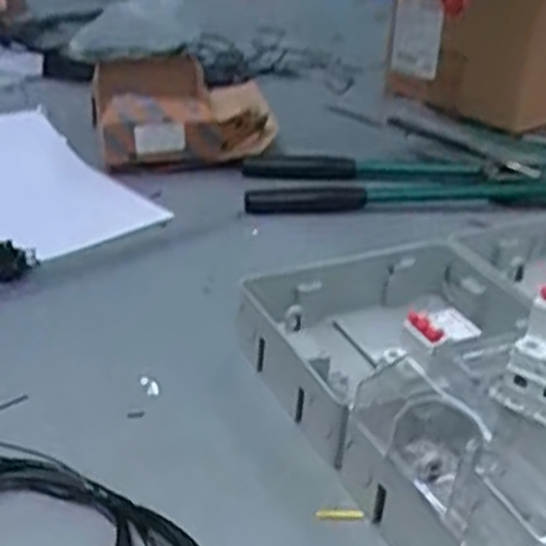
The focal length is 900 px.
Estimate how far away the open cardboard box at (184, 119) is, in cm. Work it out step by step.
Opposite edges: (93, 122), (273, 113)
Actual size: about 22.9 cm
Size in pixels = sqrt((273 - 93)^2 + (122 - 113)^2) = 180 px
Distance from the camera = focal length * actual size / size in pixels = 900 * 22.9 / 180 = 114.5 cm
